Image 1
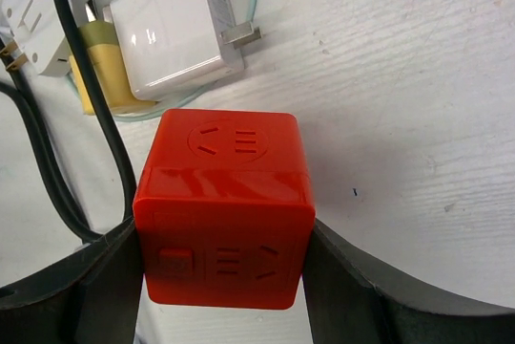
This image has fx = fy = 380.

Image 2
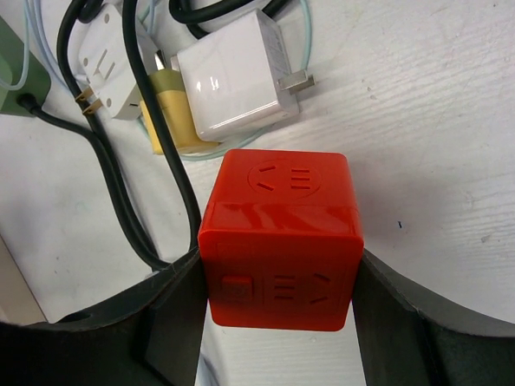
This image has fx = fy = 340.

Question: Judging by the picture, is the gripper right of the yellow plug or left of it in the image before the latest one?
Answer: Right.

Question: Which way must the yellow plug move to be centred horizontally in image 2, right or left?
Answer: Right.

